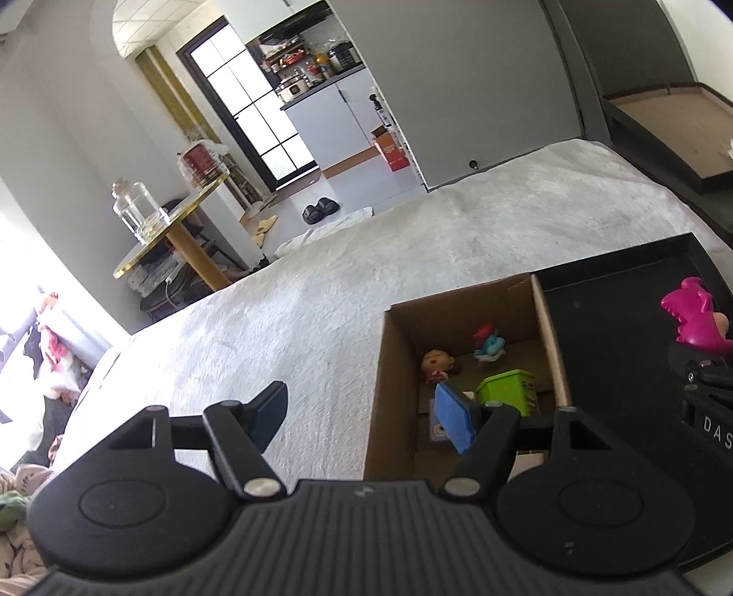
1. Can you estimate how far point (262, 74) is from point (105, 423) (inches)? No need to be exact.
They're about 118 inches apart.
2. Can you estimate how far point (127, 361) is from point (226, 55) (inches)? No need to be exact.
They're about 113 inches apart.
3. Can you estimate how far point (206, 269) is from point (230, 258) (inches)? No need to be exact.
They're about 28 inches apart.
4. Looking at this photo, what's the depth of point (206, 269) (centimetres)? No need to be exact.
Roughly 115 centimetres.
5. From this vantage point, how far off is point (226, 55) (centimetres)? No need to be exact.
232 centimetres from the camera.
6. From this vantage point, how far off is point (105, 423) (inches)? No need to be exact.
The depth is 29 inches.
